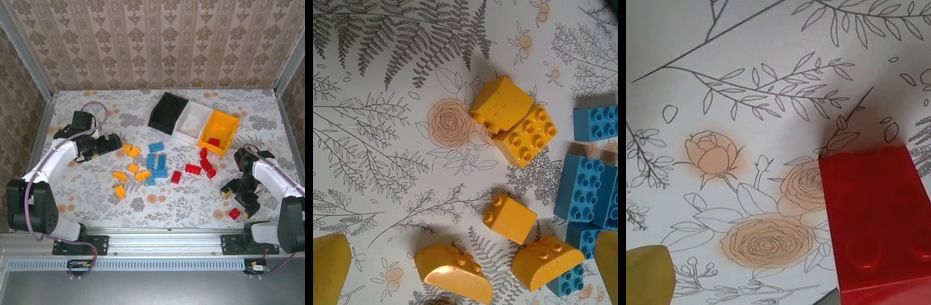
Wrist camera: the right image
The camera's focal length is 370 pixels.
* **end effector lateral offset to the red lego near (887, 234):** Right by 1.5 centimeters.
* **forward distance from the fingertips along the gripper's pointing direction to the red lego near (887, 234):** 0.8 centimeters.
